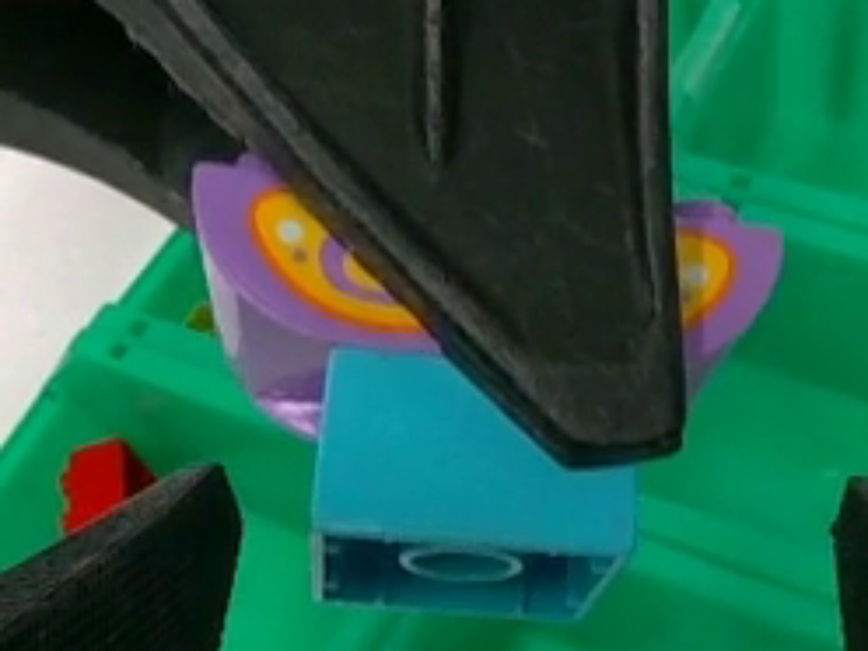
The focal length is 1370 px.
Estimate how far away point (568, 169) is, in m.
0.139
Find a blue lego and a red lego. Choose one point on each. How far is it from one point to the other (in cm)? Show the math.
Blue lego: at (442, 509), depth ≈ 13.1 cm
Red lego: at (103, 474), depth ≈ 44.9 cm
Gap across the image ≈ 14.7 cm
Depth gap = 44.9 - 13.1 = 31.8 cm
Straight-line distance = sqrt(gap across the image^2 + depth gap^2) = sqrt(14.7^2 + 31.8^2) = 35.0 cm
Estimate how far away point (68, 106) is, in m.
0.177
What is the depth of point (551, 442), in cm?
13.1
